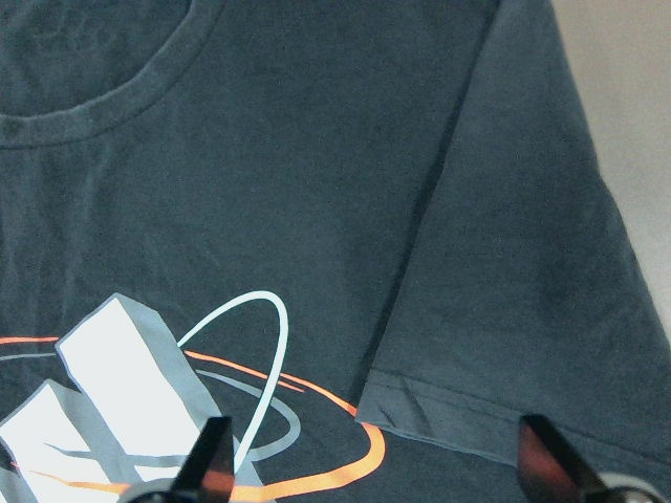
Prompt: depth of point <163, 237>
Response: 23.7 centimeters

Prompt: depth of the chest at <304, 199>
Response: 23.3 centimeters

Prompt: depth of point <283, 351>
Response: 22.7 centimeters

Prompt: depth of point <544, 169>
Response: 22.3 centimeters

